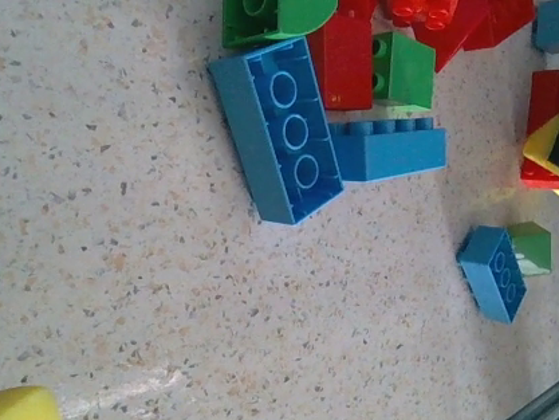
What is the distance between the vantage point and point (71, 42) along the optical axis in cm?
16.0

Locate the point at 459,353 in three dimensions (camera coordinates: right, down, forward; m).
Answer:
(0.122, 0.097, 0.345)

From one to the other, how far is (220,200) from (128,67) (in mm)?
58

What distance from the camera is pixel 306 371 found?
24.2 centimetres

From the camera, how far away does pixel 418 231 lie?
0.299 meters

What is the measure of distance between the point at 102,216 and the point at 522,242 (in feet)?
0.969

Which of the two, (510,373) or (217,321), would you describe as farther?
(510,373)

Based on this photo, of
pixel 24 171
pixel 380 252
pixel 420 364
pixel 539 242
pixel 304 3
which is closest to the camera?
pixel 24 171

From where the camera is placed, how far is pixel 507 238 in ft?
1.072

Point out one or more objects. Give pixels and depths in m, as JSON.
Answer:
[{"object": "long blue brick", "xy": [278, 129], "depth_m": 0.191}]

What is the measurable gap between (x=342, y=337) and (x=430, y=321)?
8.6cm

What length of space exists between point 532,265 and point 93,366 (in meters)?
0.305

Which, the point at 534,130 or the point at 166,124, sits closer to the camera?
the point at 166,124

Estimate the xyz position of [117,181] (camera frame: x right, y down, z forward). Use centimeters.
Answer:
(-5.3, -0.9, 17.3)

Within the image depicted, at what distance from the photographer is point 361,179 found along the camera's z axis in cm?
21.3

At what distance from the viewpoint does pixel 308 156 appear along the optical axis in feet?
0.659

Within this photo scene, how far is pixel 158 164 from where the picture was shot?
18.3 centimetres

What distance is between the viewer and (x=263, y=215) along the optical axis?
0.206 metres
